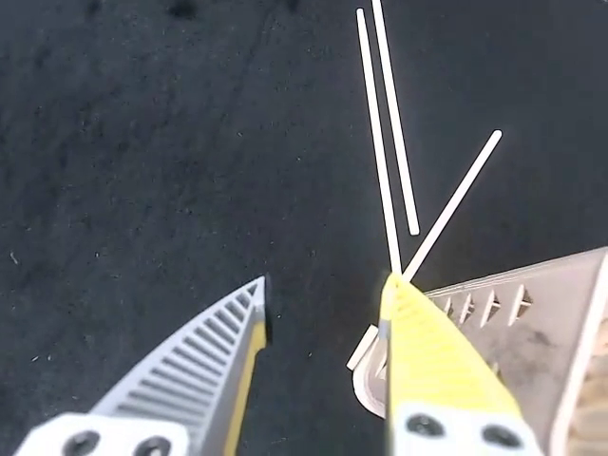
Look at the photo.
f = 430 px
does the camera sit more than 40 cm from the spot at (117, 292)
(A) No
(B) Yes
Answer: A
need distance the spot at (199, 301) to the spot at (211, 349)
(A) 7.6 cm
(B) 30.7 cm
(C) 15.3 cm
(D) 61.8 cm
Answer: C
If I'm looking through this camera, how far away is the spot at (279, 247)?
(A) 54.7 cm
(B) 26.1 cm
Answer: B
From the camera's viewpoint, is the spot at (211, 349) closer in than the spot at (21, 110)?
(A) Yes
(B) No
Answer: A
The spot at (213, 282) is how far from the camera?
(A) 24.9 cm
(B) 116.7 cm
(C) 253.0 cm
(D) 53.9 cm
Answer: A
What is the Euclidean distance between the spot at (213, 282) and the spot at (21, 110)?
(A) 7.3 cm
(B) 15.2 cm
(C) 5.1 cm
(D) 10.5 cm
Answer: B
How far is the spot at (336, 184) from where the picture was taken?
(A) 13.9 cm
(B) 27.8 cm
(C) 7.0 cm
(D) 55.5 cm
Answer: B
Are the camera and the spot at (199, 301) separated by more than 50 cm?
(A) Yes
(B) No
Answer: B
